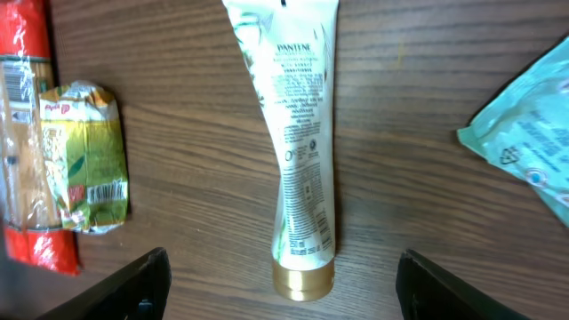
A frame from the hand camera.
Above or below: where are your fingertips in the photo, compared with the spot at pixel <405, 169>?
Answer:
below
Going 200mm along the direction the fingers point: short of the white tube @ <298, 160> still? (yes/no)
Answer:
no
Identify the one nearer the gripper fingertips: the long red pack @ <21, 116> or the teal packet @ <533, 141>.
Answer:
the teal packet
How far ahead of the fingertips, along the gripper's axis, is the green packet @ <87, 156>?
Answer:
162mm
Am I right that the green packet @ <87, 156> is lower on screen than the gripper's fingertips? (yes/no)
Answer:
no
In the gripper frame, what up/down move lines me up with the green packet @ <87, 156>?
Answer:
down 33mm
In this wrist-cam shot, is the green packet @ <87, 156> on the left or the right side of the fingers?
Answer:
left
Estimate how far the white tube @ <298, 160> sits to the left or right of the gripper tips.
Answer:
right 10mm
